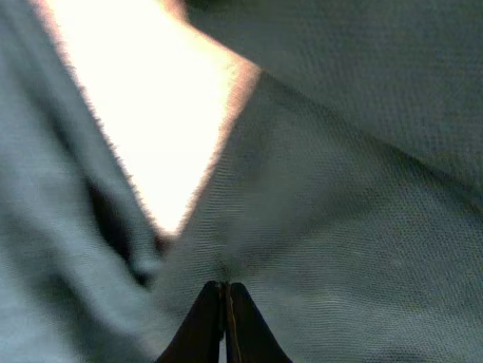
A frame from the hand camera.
How far across, left or right, is the fabric near (378, 214) from the jaws, in mm? Positive means right.
41
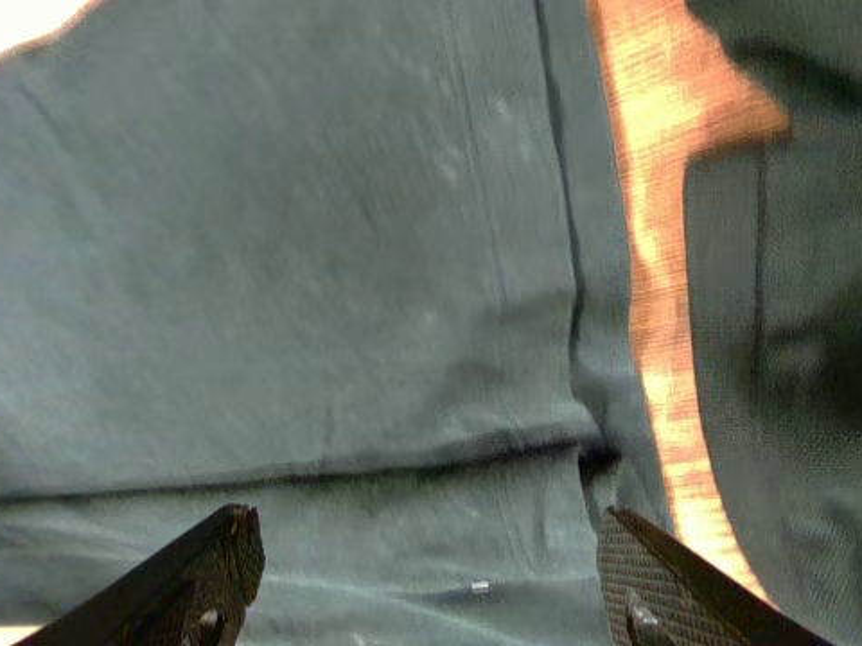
How far across, left or right, is the fabric near (848, 225) from the jaws, in mm? Use signs: + is right.
84
